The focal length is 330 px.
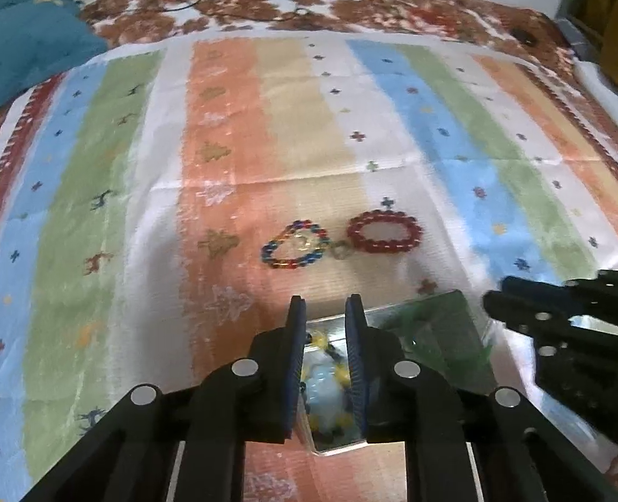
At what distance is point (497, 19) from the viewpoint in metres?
0.77

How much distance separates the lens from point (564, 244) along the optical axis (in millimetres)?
360

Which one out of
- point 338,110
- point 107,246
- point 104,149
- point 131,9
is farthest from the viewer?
point 131,9

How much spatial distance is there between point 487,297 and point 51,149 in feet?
1.85

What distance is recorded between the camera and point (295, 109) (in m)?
0.44

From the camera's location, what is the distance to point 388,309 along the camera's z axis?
23.3 centimetres

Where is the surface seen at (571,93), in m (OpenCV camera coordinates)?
(0.792, -0.464, 0.675)

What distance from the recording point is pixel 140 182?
0.35 metres

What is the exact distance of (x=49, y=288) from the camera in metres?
0.27

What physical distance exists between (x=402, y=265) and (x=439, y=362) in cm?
10.6

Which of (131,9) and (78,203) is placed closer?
(78,203)

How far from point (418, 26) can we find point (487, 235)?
679mm

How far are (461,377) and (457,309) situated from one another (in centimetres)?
6.2

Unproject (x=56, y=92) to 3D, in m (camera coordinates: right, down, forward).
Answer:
(-0.497, -0.292, 0.444)

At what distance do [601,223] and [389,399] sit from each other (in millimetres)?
577

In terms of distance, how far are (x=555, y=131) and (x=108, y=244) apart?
806 mm

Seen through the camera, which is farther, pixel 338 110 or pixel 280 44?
pixel 280 44

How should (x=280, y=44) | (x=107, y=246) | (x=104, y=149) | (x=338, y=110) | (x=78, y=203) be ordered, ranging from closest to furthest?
1. (x=107, y=246)
2. (x=78, y=203)
3. (x=104, y=149)
4. (x=338, y=110)
5. (x=280, y=44)

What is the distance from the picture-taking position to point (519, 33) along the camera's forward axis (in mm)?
752

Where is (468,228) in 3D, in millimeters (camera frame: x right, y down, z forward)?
(187, -24, 356)

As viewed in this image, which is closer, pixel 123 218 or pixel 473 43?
pixel 123 218

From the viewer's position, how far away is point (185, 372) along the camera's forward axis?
24.5 centimetres

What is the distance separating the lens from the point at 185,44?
53.5cm
